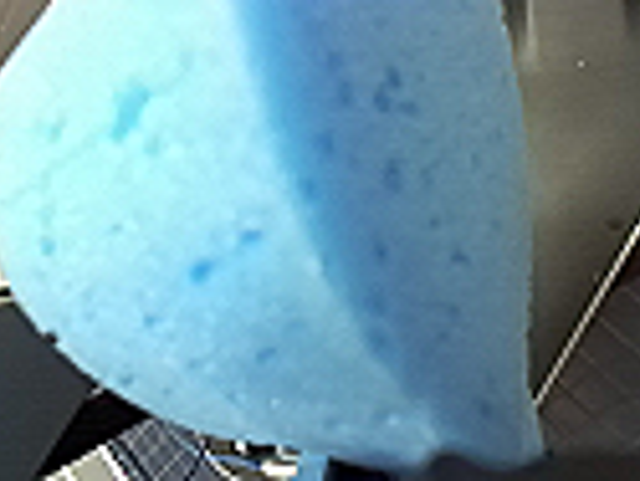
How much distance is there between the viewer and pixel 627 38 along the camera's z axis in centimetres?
34.6

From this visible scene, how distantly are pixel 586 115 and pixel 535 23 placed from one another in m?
0.09

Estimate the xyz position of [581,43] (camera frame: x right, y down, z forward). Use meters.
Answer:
(0.204, -0.155, 0.356)

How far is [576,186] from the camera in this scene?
359 millimetres

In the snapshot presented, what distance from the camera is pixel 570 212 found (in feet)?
1.18

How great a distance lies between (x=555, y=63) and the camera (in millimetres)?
364

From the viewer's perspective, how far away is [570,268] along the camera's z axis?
36.1 cm

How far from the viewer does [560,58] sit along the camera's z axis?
0.36 metres

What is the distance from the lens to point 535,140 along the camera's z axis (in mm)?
368

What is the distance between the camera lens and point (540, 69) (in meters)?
0.37

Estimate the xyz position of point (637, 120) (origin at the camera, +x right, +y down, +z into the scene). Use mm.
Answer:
(239, -91, 343)

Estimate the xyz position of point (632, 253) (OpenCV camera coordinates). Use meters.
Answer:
(0.242, 0.010, 0.353)

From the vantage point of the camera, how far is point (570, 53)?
0.36 meters
